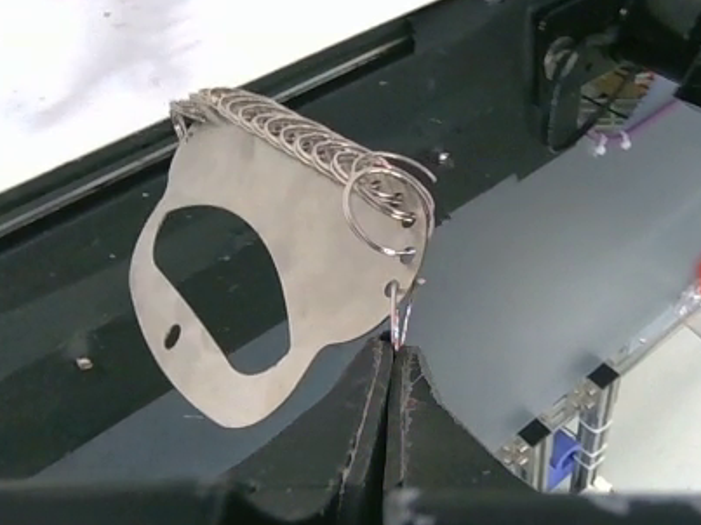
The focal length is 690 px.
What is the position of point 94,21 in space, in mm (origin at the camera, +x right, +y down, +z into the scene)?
(-102, -96, 285)

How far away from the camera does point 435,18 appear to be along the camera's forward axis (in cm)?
38.3

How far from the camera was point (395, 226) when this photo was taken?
0.155m

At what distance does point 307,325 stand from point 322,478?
0.094 m

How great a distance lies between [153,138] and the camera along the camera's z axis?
0.328m

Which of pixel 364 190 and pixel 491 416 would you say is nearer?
pixel 364 190

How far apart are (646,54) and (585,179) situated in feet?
0.430

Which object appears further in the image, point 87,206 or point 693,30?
point 693,30

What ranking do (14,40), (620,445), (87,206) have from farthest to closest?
(620,445) → (87,206) → (14,40)

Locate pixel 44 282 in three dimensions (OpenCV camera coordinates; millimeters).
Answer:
(-142, 10, 333)

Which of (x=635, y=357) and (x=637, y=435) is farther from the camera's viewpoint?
(x=637, y=435)

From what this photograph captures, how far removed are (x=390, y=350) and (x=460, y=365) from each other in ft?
1.594

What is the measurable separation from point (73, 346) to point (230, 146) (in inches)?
8.36

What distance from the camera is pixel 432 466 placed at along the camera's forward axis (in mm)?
80

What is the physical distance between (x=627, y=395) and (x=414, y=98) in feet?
7.740

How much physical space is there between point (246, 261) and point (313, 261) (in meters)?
0.233

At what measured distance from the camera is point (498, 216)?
0.517 metres

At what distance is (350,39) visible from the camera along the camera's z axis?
1.174 feet

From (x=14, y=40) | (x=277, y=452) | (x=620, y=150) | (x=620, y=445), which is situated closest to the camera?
(x=277, y=452)

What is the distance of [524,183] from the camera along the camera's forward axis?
513mm

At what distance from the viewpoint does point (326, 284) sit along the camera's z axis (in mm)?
166

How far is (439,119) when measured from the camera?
422mm

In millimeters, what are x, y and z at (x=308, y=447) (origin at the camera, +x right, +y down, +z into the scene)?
(-5, 24, 88)
